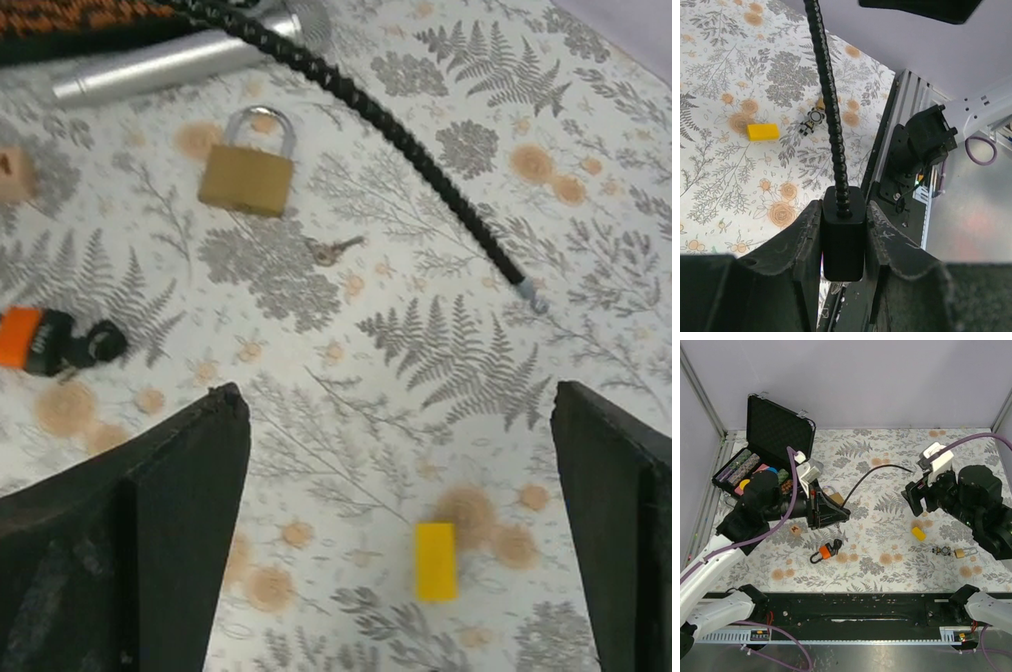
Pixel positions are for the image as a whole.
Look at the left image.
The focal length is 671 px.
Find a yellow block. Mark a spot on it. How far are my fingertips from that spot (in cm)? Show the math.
Where the fingertips would meet: at (399, 391), depth ≈ 14.9 cm
Yellow block: at (436, 560), depth ≈ 45.3 cm
Forward = object depth − fingertip depth = 45.3 − 14.9 = 30.4 cm
Right of the fingertips ≈ 2.3 cm
Down from the fingertips ≈ 15.2 cm
Total distance = √(forward² + right² + down²) = √(30.4² + 2.3² + 15.2²) = 34.1 cm
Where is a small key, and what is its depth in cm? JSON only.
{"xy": [329, 249], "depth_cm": 53.8}
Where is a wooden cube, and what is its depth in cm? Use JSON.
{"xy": [5, 172], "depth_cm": 48.7}
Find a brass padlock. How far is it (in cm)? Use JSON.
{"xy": [247, 172], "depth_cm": 53.4}
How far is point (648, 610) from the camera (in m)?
0.089
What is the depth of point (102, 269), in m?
0.502
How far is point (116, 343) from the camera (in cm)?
47.3
